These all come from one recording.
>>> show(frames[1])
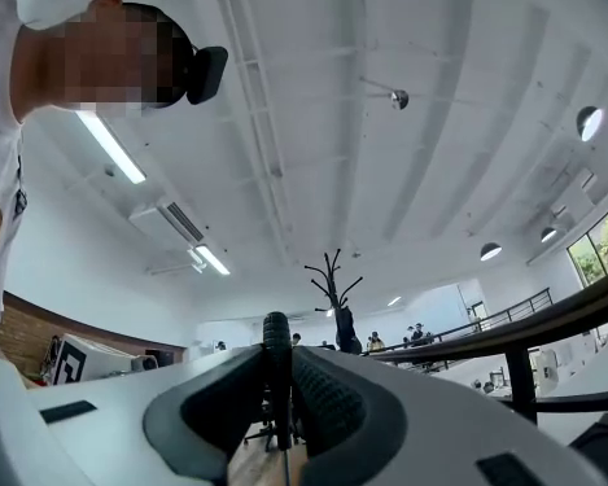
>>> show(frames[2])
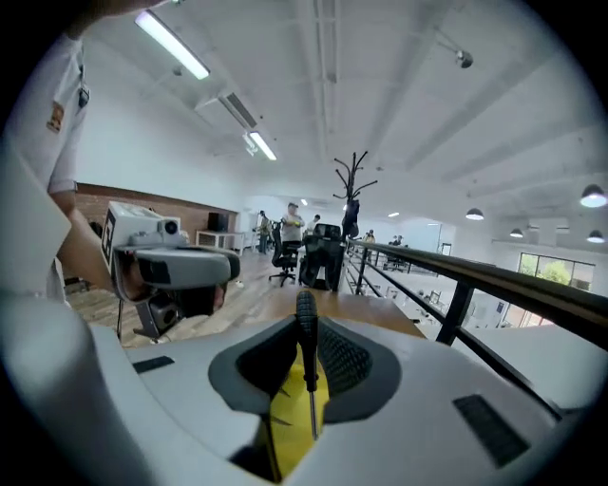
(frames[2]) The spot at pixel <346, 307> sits 0.59 meters from the camera.
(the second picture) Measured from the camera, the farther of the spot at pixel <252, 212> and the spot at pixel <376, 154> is the spot at pixel <252, 212>.
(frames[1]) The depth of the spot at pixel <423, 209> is 4.74 meters.
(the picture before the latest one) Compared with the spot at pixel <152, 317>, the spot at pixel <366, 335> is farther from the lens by 2.03 meters.
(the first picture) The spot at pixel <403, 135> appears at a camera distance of 3.08 meters.
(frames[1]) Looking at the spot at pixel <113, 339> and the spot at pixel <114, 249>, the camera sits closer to the spot at pixel <113, 339>.
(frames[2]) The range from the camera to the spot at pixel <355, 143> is 3.46 meters.
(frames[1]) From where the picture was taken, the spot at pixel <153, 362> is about 0.16 meters away.
